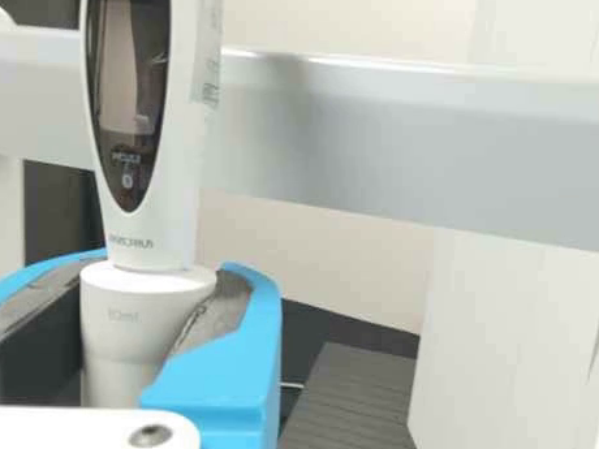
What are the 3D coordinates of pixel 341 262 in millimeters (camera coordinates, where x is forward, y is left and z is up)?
(1090, -82, -73)

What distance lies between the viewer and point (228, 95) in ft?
0.66

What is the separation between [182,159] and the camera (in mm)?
111

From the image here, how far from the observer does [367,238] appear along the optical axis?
3.436 ft

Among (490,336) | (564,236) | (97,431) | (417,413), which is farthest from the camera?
(417,413)

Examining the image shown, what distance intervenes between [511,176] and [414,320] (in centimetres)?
91.2

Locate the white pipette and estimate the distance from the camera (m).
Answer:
(177, 223), 0.115 m

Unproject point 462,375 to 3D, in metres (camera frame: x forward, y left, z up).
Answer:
(0.404, -0.118, -0.109)

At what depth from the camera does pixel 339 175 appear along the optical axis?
192 millimetres

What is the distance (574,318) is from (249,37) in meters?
0.88

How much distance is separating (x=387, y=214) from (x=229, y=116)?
6.6 cm

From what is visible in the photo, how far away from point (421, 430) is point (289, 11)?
29.51 inches

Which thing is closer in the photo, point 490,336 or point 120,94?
point 120,94

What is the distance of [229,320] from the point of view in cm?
10.4

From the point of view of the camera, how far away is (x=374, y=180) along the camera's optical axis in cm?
18.8

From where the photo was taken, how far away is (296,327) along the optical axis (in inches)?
43.76

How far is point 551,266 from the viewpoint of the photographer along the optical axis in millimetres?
296

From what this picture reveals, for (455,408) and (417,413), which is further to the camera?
(417,413)
